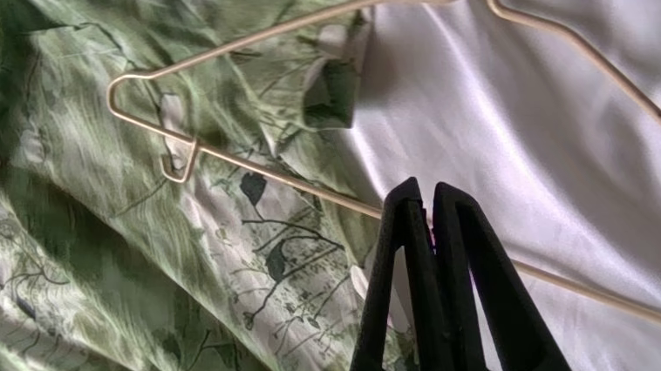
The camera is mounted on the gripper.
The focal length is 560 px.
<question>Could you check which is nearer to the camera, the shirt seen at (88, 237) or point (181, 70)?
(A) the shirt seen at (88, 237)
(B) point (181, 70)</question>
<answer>(B)</answer>
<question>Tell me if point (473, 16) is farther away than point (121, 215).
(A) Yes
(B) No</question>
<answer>(B)</answer>
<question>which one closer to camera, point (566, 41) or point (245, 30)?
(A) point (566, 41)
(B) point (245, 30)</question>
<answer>(A)</answer>
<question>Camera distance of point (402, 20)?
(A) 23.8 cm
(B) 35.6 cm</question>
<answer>(A)</answer>
